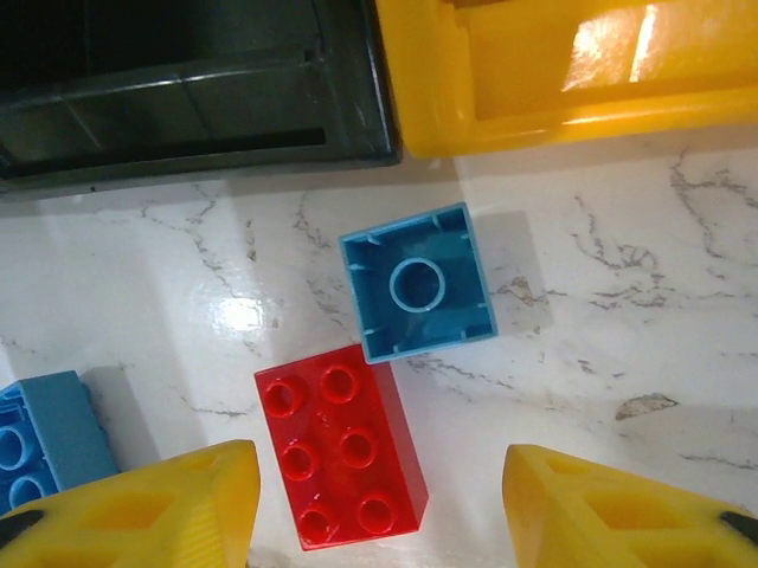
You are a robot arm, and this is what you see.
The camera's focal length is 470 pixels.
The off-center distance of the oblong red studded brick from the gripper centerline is 0.010 meters to the left.
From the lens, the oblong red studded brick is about 0.114 meters away.
